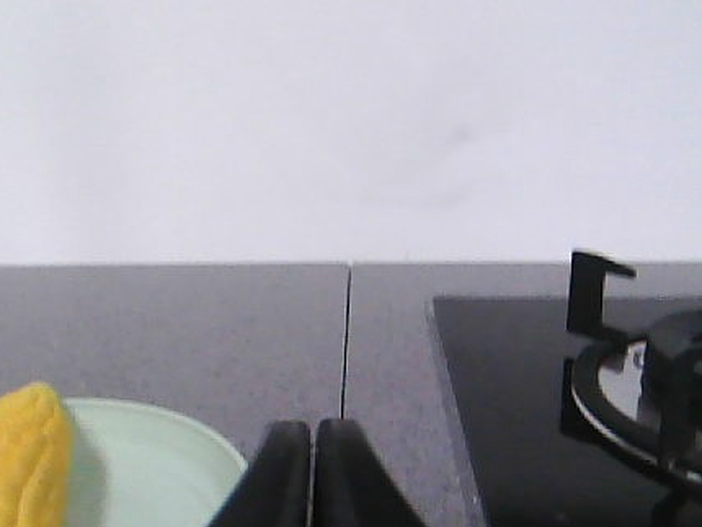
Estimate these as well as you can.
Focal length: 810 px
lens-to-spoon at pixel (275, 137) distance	no spoon visible
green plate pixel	(162, 475)
